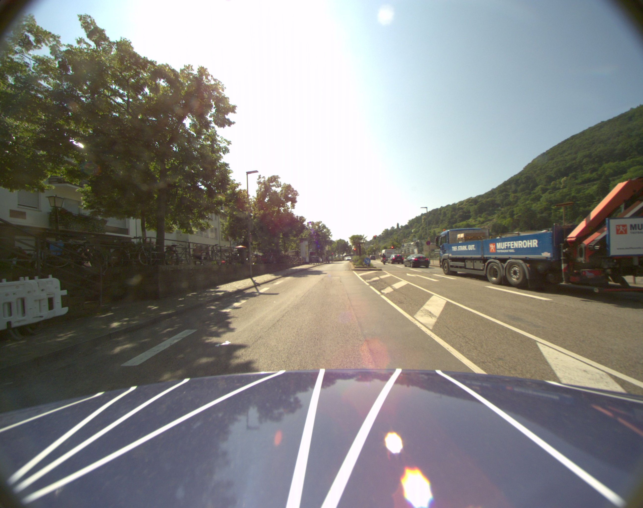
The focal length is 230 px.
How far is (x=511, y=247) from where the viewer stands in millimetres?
8998

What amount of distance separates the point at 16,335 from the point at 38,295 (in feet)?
2.57

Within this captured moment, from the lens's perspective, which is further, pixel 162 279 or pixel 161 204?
pixel 161 204

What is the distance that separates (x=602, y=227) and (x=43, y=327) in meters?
13.8

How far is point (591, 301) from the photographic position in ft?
23.2

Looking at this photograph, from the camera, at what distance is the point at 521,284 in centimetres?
854

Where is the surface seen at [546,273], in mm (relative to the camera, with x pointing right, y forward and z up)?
(7653, 7709, -583)

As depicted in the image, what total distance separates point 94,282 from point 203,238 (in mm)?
31959

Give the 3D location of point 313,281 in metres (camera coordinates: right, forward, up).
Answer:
(-0.57, 13.71, -1.53)

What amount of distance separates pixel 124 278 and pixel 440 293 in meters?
11.8

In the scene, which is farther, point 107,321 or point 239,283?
point 239,283

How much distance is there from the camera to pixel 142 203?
37.0 feet

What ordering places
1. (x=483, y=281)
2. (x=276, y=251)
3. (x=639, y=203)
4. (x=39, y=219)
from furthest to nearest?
(x=276, y=251), (x=39, y=219), (x=483, y=281), (x=639, y=203)

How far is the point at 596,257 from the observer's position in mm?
6105

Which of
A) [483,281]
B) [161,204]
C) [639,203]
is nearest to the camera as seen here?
[639,203]

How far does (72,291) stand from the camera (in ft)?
22.0

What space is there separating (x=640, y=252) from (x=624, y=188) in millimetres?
2025

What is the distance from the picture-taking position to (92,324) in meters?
5.48

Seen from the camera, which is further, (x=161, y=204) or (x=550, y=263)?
(x=161, y=204)

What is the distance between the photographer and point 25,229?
47.6ft

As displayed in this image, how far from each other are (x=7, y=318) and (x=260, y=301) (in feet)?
17.8

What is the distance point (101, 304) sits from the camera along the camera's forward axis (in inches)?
293

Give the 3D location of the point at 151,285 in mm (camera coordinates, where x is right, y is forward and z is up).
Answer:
(-5999, 7898, -1008)
